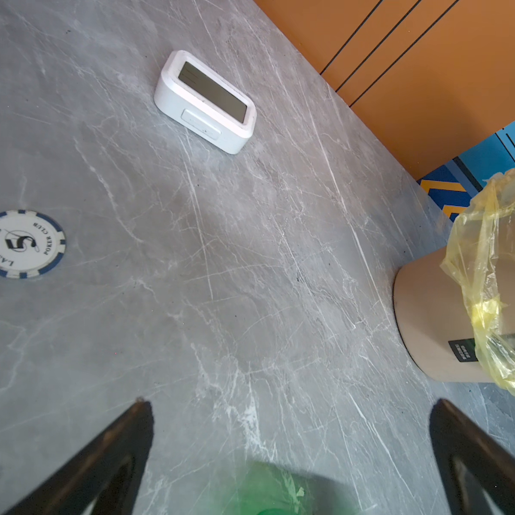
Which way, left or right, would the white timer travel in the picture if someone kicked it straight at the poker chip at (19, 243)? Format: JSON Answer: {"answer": "left"}
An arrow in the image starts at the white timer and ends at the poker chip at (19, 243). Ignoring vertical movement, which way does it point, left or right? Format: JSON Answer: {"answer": "left"}
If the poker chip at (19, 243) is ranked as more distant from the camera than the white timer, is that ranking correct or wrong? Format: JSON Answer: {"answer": "wrong"}
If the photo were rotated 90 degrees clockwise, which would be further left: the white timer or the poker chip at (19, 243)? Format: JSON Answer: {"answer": "the poker chip"}
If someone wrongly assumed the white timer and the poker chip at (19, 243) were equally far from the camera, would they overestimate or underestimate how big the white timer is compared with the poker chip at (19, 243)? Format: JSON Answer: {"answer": "underestimate"}
